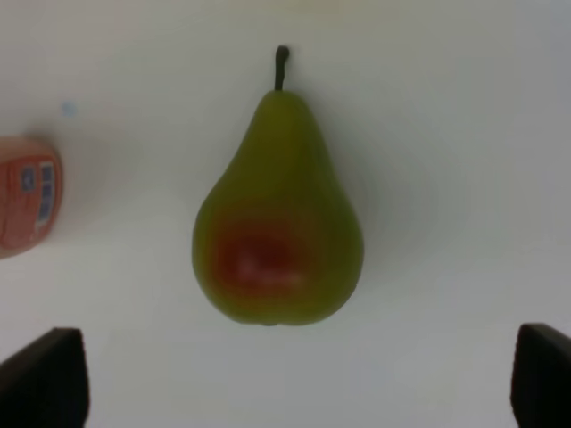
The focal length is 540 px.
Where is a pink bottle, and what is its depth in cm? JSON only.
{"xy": [28, 196], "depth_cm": 23.9}
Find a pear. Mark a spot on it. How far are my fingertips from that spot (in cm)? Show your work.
Where the fingertips would meet: pixel (306, 356), depth: about 12.0 cm
Pear: pixel (277, 224), depth: about 19.8 cm
Ahead = object depth - fingertip depth = 19.8 - 12.0 = 7.8 cm
Right of the fingertips: about -0.8 cm
Down from the fingertips: about -2.8 cm
Total distance = sqrt(ahead^2 + right^2 + down^2) = sqrt(7.8^2 + (-0.8)^2 + (-2.8)^2) = 8.3 cm
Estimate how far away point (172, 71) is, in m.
0.258
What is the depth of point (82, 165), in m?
0.267
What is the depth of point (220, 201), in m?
0.210
